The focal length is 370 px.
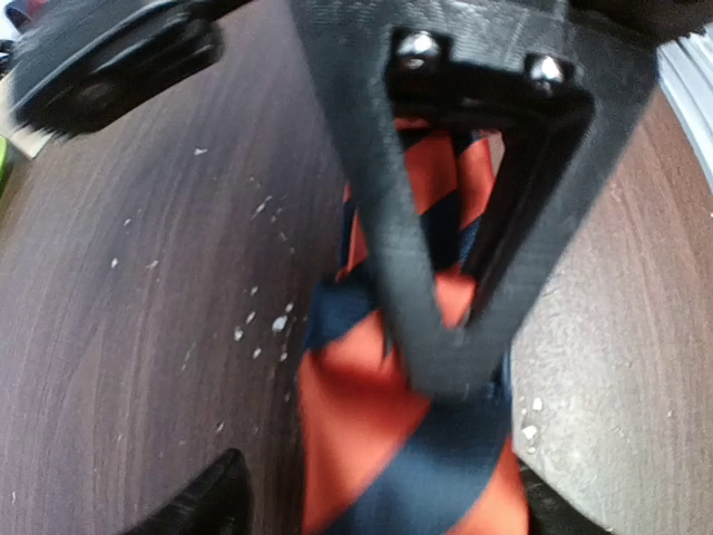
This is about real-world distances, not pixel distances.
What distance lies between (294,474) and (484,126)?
10.9 centimetres

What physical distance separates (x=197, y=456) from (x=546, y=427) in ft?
0.37

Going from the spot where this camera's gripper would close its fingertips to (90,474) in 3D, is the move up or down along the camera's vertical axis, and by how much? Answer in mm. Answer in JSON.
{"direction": "down", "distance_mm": 24}

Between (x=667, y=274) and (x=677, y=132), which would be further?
(x=677, y=132)

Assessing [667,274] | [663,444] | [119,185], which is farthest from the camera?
[119,185]

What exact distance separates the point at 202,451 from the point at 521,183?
0.398 feet

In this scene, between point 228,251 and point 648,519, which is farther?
point 228,251

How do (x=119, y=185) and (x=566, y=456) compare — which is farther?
(x=119, y=185)

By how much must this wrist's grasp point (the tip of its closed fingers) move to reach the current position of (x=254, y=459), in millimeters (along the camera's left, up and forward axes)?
(36, -4, 12)

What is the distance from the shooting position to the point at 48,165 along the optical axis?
0.19 metres

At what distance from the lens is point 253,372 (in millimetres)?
117

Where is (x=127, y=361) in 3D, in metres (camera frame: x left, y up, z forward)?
(0.093, -0.032, 0.124)

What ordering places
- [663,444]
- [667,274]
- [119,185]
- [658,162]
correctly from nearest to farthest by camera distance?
[663,444], [667,274], [658,162], [119,185]

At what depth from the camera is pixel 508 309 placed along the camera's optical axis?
0.225ft

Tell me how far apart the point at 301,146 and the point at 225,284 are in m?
0.07

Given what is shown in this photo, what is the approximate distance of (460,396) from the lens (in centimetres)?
7.6

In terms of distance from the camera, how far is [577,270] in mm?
117

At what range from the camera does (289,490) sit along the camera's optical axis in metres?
0.10

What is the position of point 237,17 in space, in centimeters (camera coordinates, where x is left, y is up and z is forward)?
(9.8, 20.0, 22.8)

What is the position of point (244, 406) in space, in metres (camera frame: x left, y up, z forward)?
(0.039, -0.041, 0.113)

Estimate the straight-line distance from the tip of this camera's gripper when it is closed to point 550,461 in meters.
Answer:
0.05

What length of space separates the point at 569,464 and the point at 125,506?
0.15 m

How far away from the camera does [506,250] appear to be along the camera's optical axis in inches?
2.69

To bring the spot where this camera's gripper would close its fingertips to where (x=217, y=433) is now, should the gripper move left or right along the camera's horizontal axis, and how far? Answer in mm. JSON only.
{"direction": "left", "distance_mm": 50}

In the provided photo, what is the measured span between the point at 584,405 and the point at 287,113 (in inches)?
6.79

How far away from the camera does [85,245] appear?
0.15 meters

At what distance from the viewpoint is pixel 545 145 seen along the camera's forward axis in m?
0.07
